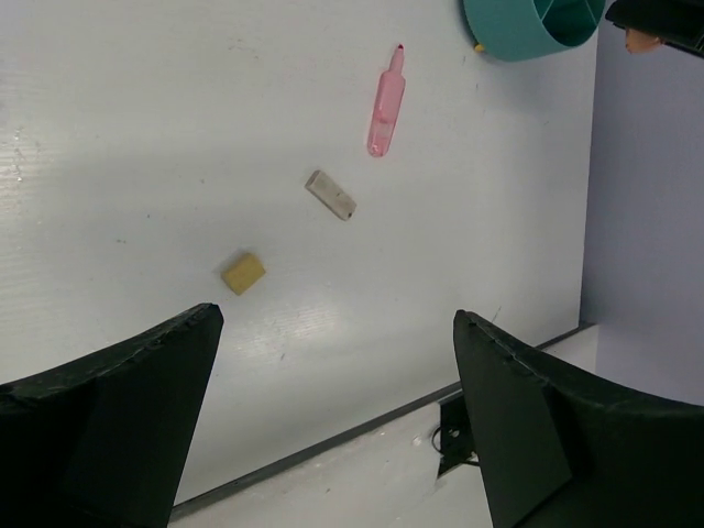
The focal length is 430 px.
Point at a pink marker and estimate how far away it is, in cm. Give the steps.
Position in the image: (392, 83)
Opposite edges: (375, 156), (400, 45)
Apparent size = √((400 − 375)² + (156 − 45)²) = 114 px
Real size ≈ 11.5 cm
Depth = focal length × real size / apparent size = 430 × 11.5 / 114 = 43.4 cm
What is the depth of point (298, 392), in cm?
43.6
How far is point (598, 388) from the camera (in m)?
0.078
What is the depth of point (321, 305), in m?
0.435
